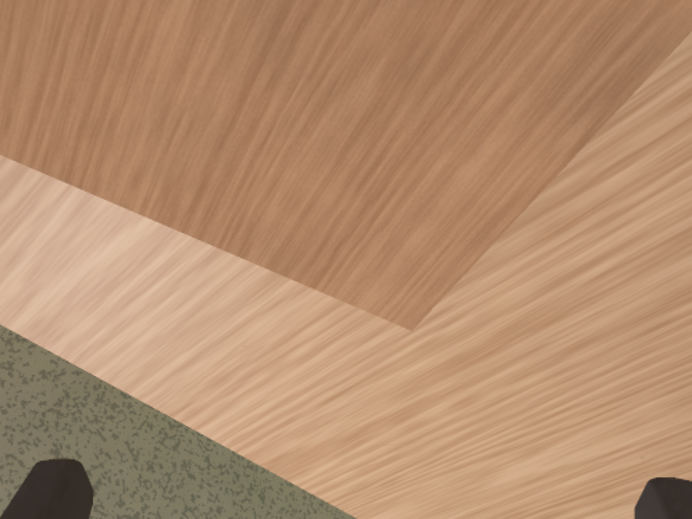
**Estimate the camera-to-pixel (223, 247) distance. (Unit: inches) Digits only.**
8.3

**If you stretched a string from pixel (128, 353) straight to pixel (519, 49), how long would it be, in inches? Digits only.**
6.6

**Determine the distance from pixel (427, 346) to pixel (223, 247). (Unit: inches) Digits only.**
3.0

